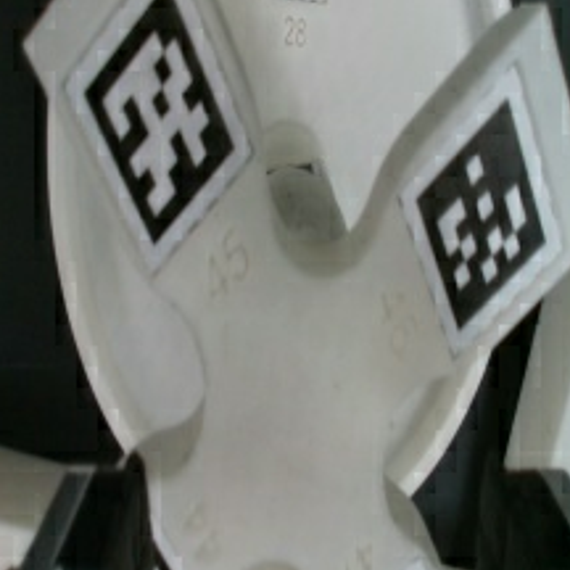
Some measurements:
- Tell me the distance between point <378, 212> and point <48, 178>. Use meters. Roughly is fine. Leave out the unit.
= 0.16
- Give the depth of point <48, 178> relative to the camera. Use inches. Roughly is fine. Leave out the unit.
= 7
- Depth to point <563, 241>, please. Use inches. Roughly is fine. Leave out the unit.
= 3
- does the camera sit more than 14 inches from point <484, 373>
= No
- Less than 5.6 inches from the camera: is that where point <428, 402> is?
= No
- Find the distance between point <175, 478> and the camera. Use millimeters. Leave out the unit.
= 93
